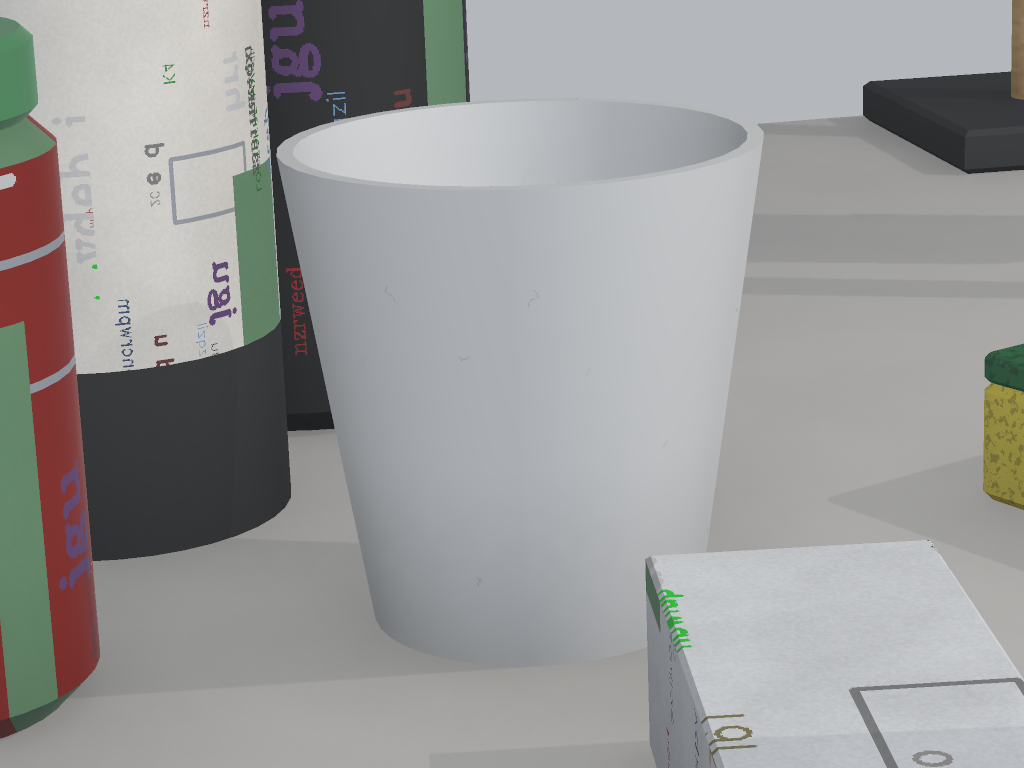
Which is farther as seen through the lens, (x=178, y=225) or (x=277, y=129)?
(x=277, y=129)

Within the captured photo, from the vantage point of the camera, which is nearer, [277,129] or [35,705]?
[35,705]

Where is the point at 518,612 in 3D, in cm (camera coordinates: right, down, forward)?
(0.1, 4.1, 47.6)

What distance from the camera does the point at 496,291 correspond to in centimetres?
45.0

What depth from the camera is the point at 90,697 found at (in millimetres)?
473

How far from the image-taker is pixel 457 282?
17.75 inches

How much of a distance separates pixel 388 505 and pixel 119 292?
0.282 ft

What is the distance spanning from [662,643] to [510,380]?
64 millimetres

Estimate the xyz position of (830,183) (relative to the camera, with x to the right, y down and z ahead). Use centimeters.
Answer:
(10.6, -6.7, 88.3)

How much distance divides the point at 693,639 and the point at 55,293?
12.8 cm

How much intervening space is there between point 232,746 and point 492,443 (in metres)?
0.07

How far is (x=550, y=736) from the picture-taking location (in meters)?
0.45

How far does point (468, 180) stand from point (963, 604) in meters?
0.16

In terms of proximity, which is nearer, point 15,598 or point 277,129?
point 15,598

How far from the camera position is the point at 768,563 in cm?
42.7

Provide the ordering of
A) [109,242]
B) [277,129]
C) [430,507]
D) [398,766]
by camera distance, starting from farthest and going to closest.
[277,129]
[109,242]
[430,507]
[398,766]

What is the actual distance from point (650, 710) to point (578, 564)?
0.04 metres

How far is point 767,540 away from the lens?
1.775 ft

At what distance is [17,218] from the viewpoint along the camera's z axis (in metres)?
0.43

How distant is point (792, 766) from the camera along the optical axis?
35.1 cm

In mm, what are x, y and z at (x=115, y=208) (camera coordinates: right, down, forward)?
(-79, -35, 525)

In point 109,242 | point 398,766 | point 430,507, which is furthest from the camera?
point 109,242

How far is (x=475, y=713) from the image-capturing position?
1.509 ft
